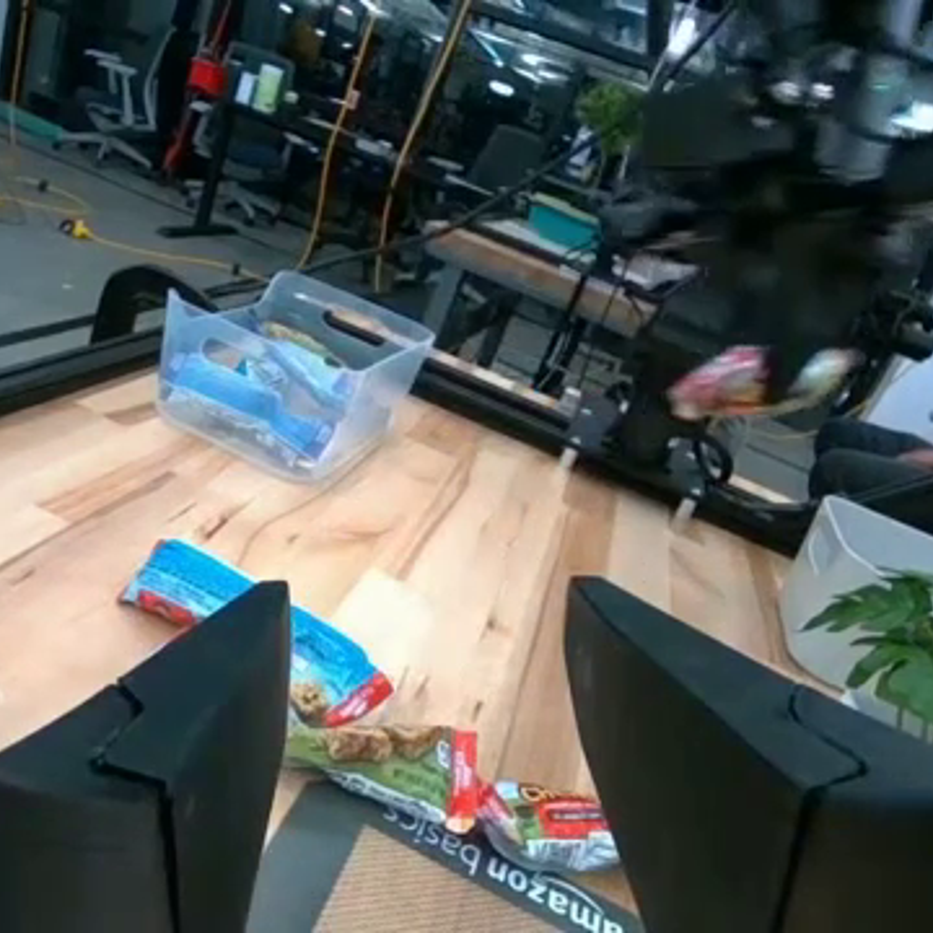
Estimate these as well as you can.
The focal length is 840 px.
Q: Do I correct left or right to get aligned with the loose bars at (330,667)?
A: Left.
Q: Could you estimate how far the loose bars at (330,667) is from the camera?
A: 34 cm.
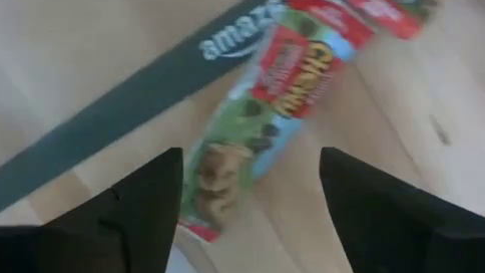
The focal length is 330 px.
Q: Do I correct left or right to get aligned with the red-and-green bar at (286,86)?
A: Right.
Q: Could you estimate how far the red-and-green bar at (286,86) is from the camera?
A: 13 cm.
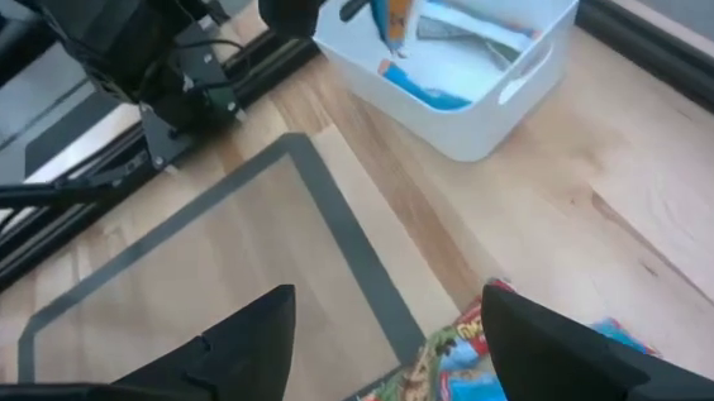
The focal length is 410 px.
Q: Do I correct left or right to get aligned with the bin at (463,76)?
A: Right.
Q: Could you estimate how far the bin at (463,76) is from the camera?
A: 38 cm.
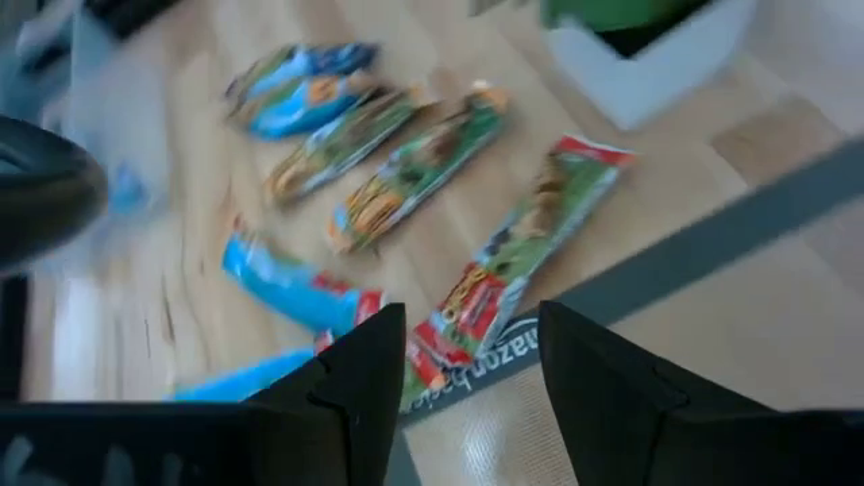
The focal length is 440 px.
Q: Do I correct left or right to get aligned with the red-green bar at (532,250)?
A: Right.
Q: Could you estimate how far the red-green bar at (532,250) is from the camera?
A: 21 cm.
